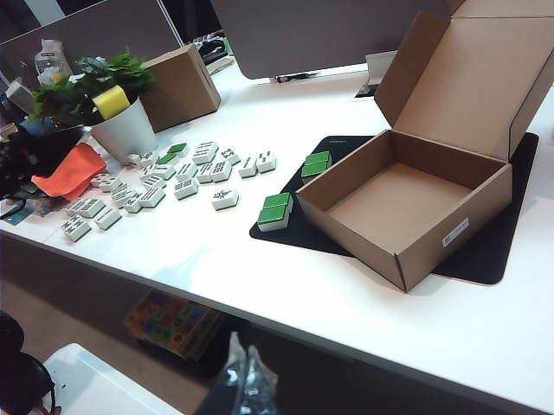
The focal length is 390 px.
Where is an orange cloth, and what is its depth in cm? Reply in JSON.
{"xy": [65, 173], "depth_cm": 97.0}
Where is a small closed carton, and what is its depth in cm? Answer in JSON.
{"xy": [177, 86], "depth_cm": 108.5}
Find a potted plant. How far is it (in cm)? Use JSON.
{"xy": [131, 130], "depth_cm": 98.6}
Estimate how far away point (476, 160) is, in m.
0.494
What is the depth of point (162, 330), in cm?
126.3
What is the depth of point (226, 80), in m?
1.332
